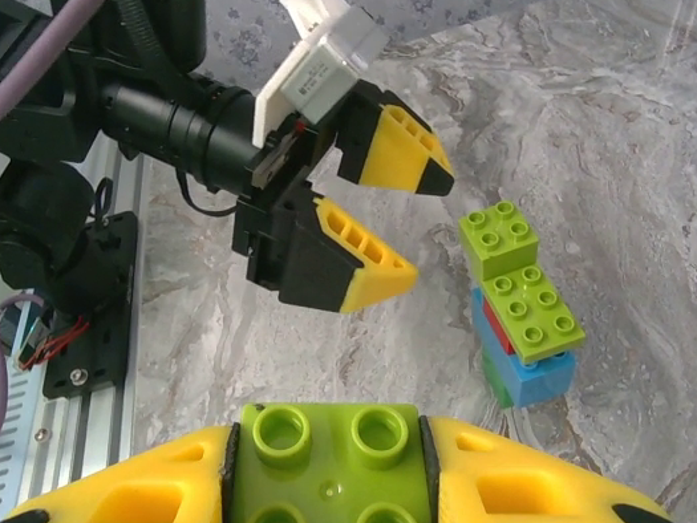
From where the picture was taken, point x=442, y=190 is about 12.7 inches away.
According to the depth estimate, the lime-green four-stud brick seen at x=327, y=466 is 3.3 inches from the camera.
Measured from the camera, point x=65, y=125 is 10.4 inches away.
